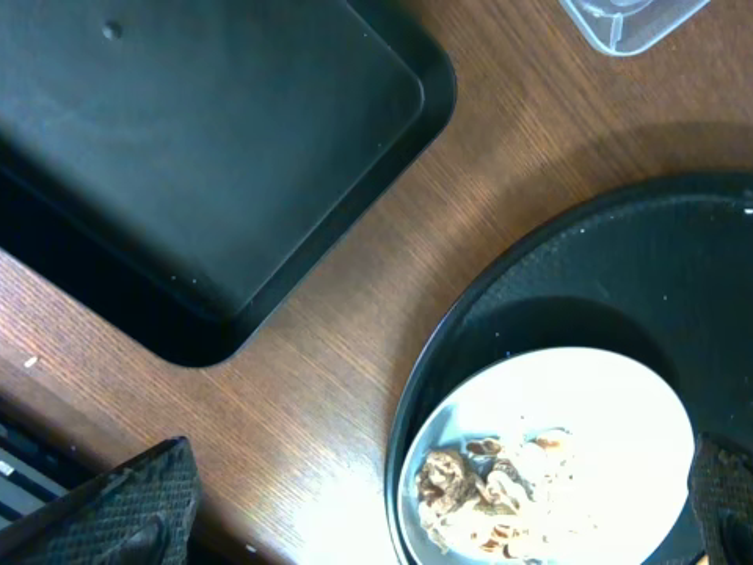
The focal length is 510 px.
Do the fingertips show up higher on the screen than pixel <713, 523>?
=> yes
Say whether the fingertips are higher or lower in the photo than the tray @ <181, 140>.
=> lower
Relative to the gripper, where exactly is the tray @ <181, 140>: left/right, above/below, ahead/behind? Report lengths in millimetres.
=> 128 mm left, 27 mm up, 177 mm forward
